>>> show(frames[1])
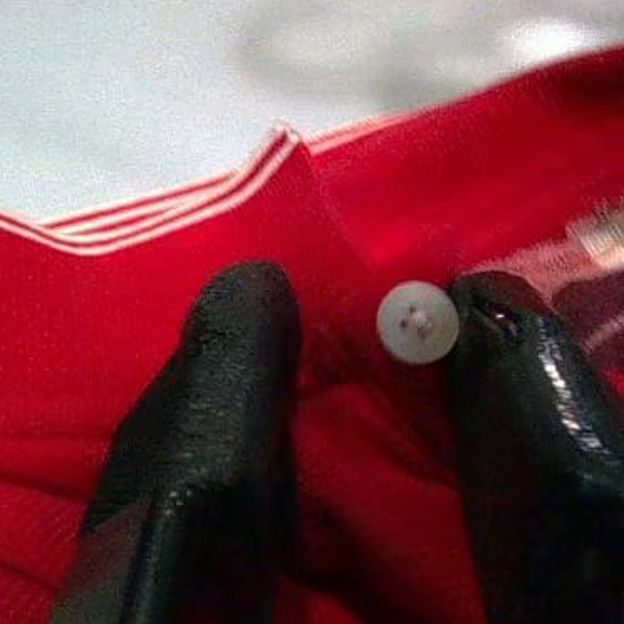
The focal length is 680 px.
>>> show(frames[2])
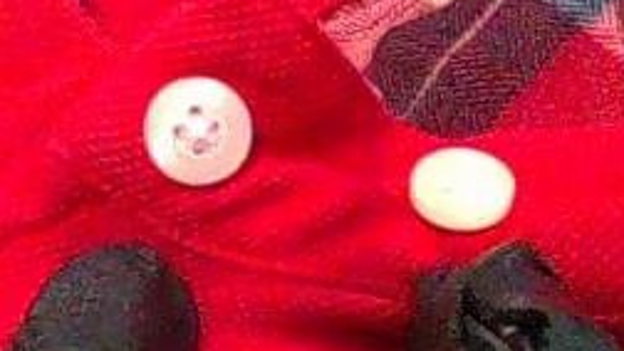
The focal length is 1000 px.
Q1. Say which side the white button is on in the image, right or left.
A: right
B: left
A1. B

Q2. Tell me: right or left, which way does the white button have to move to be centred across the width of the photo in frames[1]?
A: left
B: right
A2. A

